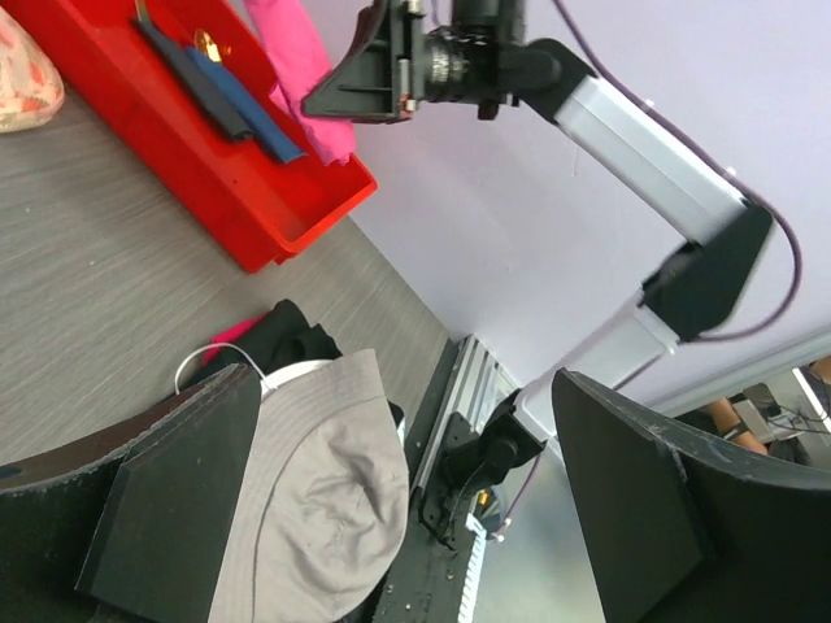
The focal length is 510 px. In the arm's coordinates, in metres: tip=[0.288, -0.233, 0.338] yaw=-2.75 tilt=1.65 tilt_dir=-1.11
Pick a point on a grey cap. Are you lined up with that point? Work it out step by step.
Grey cap: pixel (318, 528)
Going straight down, the gripper lands at: (42, 619)
Gap right in the image ≈ 0.163 m
Gap up in the image ≈ 0.090 m
Image right, in the arm's axes = (cos(yaw), sin(yaw)) = (cos(-2.75), sin(-2.75)) = (-0.924, -0.382)
Image up, in the arm's axes = (-sin(yaw), cos(yaw)) = (0.382, -0.924)
Move = gap right × image right + gap up × image up = 0.163 × (-0.924, -0.382) + 0.090 × (0.382, -0.924) = (-0.116, -0.145) m
New position = tip + move = (0.288, -0.233) + (-0.116, -0.145) = (0.172, -0.378) m
Distance to move = √((-0.116)² + (-0.145)²) = 0.186 m
Lined up (within 0.02 m)? 0.186 ≥ 0.02, so no
